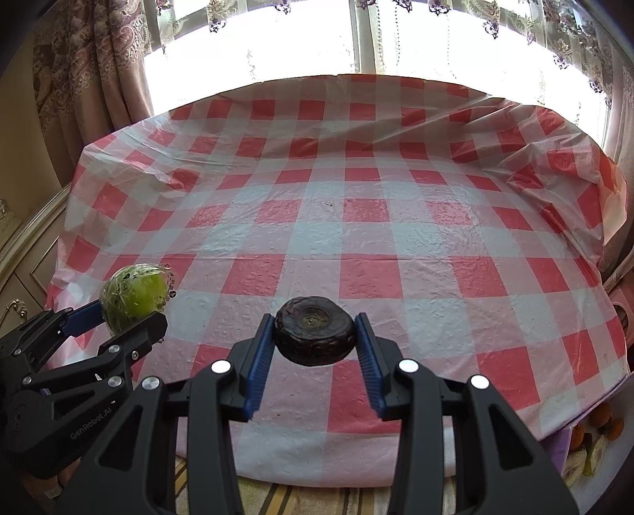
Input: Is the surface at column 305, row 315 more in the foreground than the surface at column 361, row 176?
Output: Yep
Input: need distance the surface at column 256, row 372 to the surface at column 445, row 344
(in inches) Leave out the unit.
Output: 5.9
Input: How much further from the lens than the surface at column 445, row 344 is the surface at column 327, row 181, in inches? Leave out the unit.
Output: 8.1
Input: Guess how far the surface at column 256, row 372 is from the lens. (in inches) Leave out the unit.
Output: 3.1
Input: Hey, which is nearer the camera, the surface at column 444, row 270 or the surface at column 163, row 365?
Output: surface at column 163, row 365
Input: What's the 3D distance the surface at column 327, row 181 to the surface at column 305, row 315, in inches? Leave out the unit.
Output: 11.7
